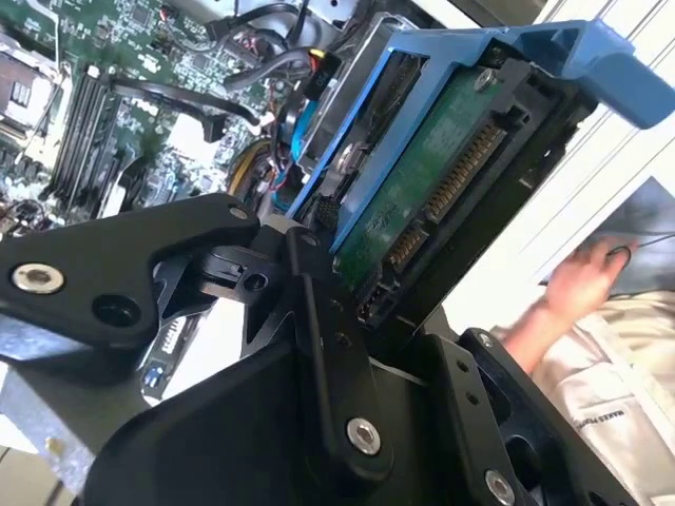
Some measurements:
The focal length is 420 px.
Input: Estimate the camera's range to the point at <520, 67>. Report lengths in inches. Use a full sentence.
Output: The point at <520, 67> is at a depth of 3.3 inches.
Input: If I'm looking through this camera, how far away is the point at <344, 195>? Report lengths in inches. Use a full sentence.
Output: The point at <344, 195> sits 5.7 inches from the camera.
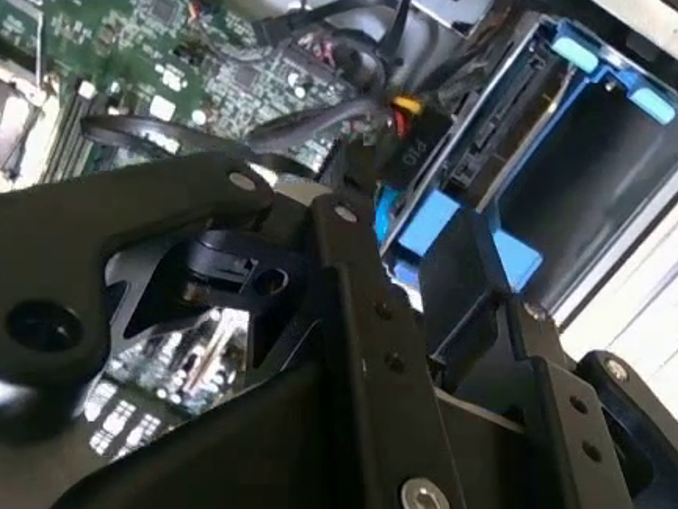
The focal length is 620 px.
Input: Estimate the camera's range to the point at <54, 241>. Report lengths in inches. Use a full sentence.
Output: The point at <54, 241> is at a depth of 3.0 inches.
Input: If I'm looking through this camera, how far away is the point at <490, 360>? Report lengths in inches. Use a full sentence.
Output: The point at <490, 360> sits 4.4 inches from the camera.
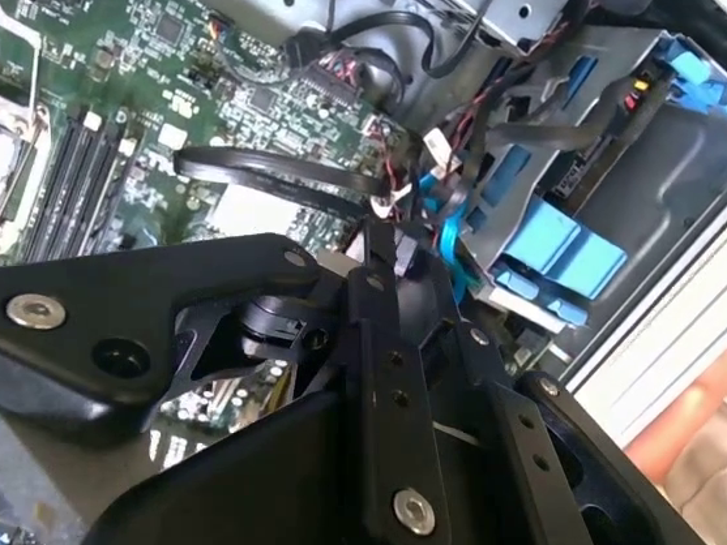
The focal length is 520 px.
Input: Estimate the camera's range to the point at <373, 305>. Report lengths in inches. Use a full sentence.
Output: The point at <373, 305> is at a depth of 4.4 inches.
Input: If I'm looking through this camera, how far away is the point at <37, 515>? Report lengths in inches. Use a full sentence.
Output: The point at <37, 515> sits 2.5 inches from the camera.
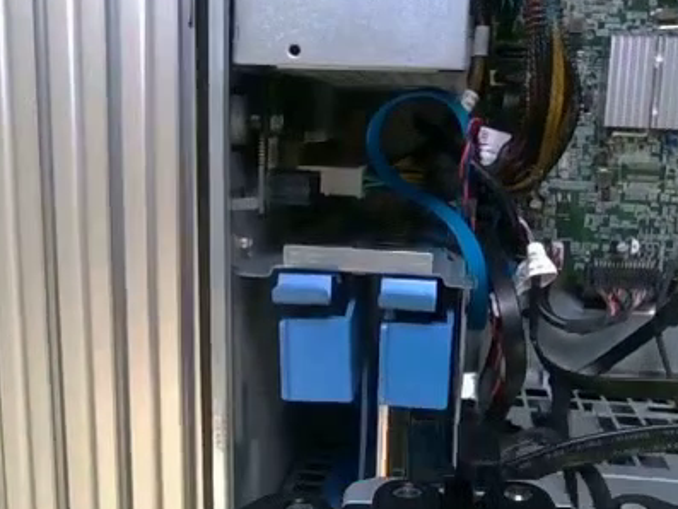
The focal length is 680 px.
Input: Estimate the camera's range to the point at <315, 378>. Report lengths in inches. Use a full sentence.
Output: The point at <315, 378> is at a depth of 8.1 inches.
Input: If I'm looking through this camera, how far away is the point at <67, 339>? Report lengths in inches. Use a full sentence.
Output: The point at <67, 339> sits 15.5 inches from the camera.
